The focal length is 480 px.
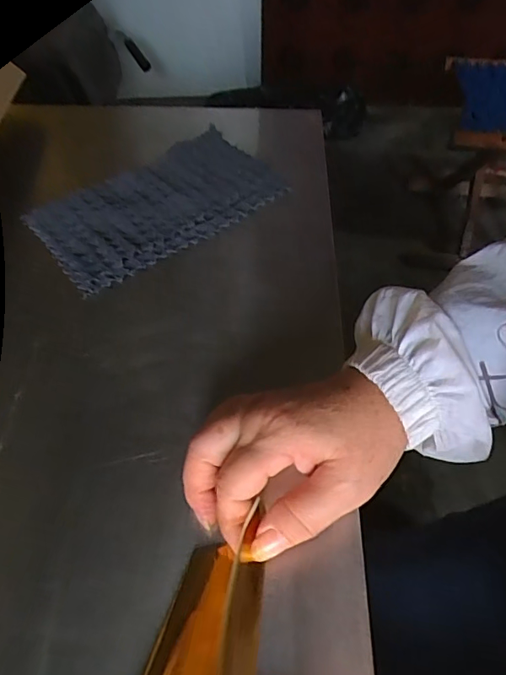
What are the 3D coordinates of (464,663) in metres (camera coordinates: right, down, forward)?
(0.114, 0.176, 0.259)

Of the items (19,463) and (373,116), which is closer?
(19,463)

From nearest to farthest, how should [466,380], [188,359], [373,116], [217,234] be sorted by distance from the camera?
[466,380], [188,359], [217,234], [373,116]

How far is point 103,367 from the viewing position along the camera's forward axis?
1.053 ft

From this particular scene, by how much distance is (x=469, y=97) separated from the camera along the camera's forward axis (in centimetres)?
69.7

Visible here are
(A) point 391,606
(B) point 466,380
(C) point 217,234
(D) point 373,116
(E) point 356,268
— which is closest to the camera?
(B) point 466,380

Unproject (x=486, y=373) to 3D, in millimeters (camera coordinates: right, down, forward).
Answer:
(117, 18, 241)

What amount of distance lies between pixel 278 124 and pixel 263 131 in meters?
0.022

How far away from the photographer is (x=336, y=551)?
0.840ft

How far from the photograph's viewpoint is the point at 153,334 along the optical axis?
0.336m

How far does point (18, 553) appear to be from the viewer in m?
0.256

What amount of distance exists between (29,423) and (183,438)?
9.6 cm

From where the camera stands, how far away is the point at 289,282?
375 mm

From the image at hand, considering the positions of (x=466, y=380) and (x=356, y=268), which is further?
(x=356, y=268)

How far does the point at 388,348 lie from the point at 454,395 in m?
0.039

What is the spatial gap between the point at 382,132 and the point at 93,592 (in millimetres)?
1046

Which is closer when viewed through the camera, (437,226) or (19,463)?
(19,463)

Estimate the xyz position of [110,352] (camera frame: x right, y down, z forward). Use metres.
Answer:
(-0.098, 0.010, 0.328)

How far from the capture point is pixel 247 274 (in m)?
0.372

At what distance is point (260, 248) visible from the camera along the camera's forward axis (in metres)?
0.387

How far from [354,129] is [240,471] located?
0.974 meters

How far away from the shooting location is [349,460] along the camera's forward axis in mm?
229

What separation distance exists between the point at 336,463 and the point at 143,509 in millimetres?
116
